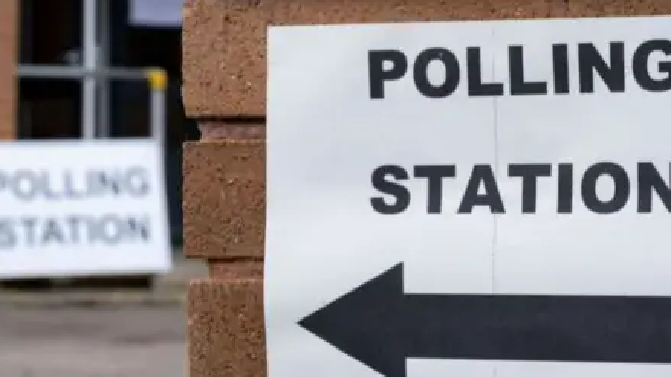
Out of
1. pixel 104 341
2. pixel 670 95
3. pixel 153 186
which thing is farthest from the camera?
pixel 153 186

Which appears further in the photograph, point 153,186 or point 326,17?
point 153,186

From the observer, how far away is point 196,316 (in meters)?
2.94

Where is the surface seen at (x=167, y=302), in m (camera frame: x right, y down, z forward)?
(-1.28, 0.87, 11.83)

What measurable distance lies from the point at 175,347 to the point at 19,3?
4.10 m

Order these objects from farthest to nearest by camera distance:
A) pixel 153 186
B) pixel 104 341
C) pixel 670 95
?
pixel 153 186 > pixel 104 341 > pixel 670 95

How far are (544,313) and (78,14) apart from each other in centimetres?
1097

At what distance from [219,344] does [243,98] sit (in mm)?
464

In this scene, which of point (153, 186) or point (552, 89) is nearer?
point (552, 89)

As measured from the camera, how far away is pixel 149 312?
37.2 feet

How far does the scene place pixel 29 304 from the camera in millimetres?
11501

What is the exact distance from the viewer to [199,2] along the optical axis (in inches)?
116

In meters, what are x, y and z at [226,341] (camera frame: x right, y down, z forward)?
(-0.20, 0.29, 2.92)

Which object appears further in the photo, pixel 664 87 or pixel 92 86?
pixel 92 86

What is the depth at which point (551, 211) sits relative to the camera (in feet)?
8.95

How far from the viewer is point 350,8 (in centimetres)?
286

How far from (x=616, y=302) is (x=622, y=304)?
11 mm

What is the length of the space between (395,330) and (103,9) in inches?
431

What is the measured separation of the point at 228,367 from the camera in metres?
2.93

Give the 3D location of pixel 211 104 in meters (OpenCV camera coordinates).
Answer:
(-0.23, -0.16, 2.91)

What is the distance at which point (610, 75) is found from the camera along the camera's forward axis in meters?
2.72

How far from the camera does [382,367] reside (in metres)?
2.81

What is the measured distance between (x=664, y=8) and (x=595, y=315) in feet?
1.79
